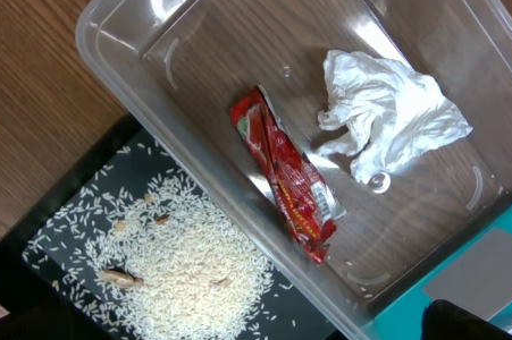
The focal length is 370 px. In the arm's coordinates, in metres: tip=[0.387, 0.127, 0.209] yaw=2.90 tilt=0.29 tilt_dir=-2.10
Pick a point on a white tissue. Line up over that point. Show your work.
White tissue: pixel (395, 110)
Where the gripper would land: (230, 203)
Error right in the picture ≈ 0.112 m
Error up in the picture ≈ 0.056 m
Picture right, in the arm's axes = (cos(yaw), sin(yaw)) = (cos(2.90), sin(2.90)) = (-0.971, 0.239)
Picture up, in the arm's axes = (-sin(yaw), cos(yaw)) = (-0.239, -0.971)
Move = error right * picture right + error up * picture up = 0.112 * (-0.971, 0.239) + 0.056 * (-0.239, -0.971) = (-0.122, -0.028) m
Goal = tip + move = (0.387, 0.127) + (-0.122, -0.028) = (0.265, 0.099) m
Length of the move = sqrt((-0.122)^2 + (-0.028)^2) = 0.125 m
Lined up before moving (within 0.02 m)? 0.125 >= 0.02, so no
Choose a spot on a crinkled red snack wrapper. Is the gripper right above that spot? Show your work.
Crinkled red snack wrapper: pixel (309, 206)
Where the gripper would land: (230, 203)
Error right in the picture ≈ 0.064 m
Error up in the picture ≈ -0.019 m
Picture right, in the arm's axes = (cos(yaw), sin(yaw)) = (cos(2.90), sin(2.90)) = (-0.971, 0.239)
Picture up, in the arm's axes = (-sin(yaw), cos(yaw)) = (-0.239, -0.971)
Move = error right * picture right + error up * picture up = 0.064 * (-0.971, 0.239) + (-0.019) * (-0.239, -0.971) = (-0.058, 0.034) m
Goal = tip + move = (0.387, 0.127) + (-0.058, 0.034) = (0.329, 0.161) m
Length of the move = sqrt((-0.058)^2 + 0.034^2) = 0.067 m
Lined up (within 0.02 m)? 0.067 >= 0.02, so no
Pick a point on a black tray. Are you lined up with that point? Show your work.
Black tray: pixel (16, 280)
Where the gripper would land: (230, 203)
Error right in the picture ≈ -0.171 m
Error up in the picture ≈ -0.081 m
Picture right, in the arm's axes = (cos(yaw), sin(yaw)) = (cos(2.90), sin(2.90)) = (-0.971, 0.239)
Picture up, in the arm's axes = (-sin(yaw), cos(yaw)) = (-0.239, -0.971)
Move = error right * picture right + error up * picture up = -0.171 * (-0.971, 0.239) + (-0.081) * (-0.239, -0.971) = (0.185, 0.038) m
Goal = tip + move = (0.387, 0.127) + (0.185, 0.038) = (0.572, 0.165) m
Length of the move = sqrt(0.185^2 + 0.038^2) = 0.189 m
Lined up (within 0.02 m)? 0.189 >= 0.02, so no
